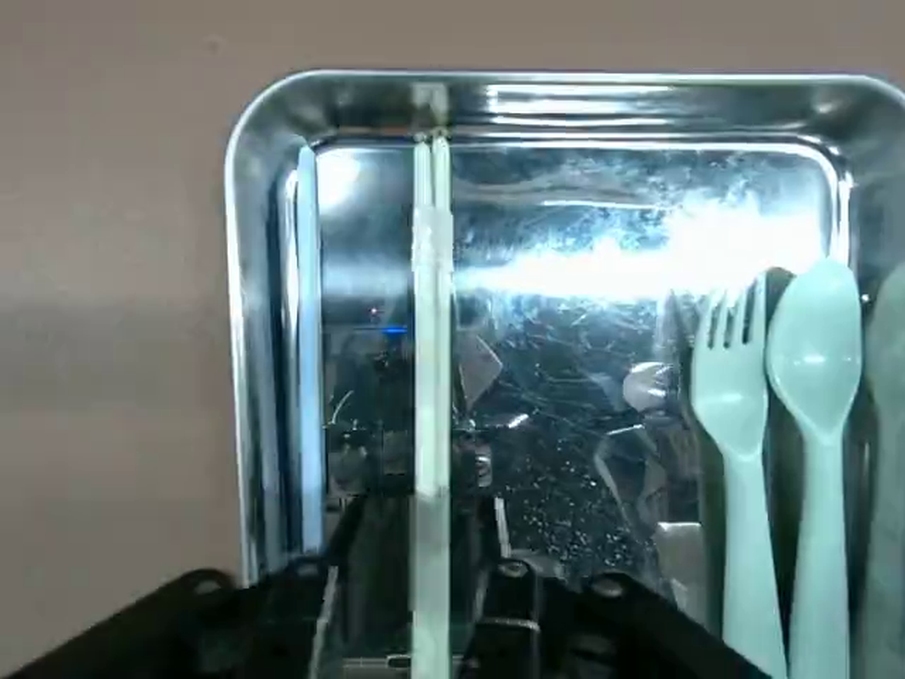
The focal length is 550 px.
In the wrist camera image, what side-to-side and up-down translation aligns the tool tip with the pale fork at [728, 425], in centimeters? right: 9.7 cm; up: 2.3 cm
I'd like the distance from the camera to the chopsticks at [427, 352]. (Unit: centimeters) 16.8 cm
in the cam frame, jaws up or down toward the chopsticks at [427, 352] up
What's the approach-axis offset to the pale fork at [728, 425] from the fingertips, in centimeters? 2.6 cm
